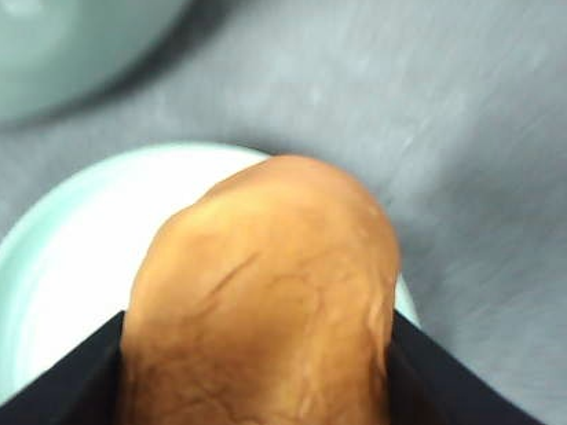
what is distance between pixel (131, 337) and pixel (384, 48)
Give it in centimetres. 24.5 cm
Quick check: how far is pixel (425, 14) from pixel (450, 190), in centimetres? 9.0 cm
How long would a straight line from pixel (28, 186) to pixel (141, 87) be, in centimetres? 7.6 cm
